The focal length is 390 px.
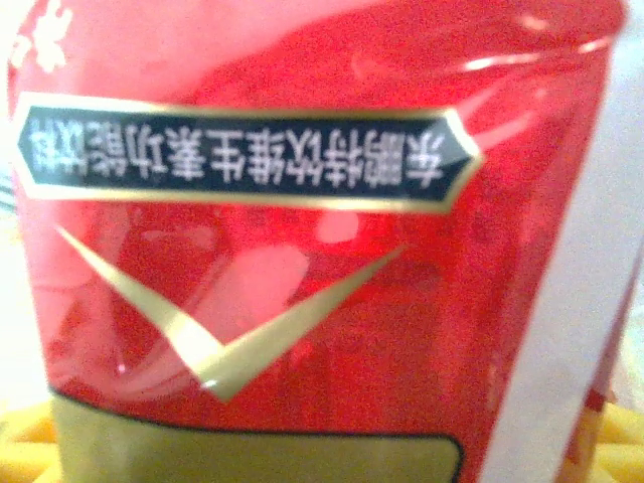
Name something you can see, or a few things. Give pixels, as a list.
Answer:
- red-labelled clear plastic bottle (302, 302)

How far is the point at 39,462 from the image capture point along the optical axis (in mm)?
58
